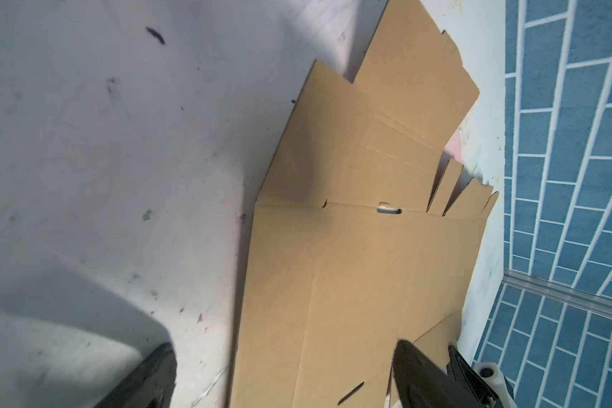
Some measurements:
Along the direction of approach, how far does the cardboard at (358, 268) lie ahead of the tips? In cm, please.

6.8cm

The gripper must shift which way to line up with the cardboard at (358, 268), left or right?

right

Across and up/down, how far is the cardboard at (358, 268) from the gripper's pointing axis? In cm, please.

right by 5.1cm, down by 2.1cm

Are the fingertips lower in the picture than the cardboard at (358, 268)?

yes

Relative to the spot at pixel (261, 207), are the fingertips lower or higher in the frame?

lower

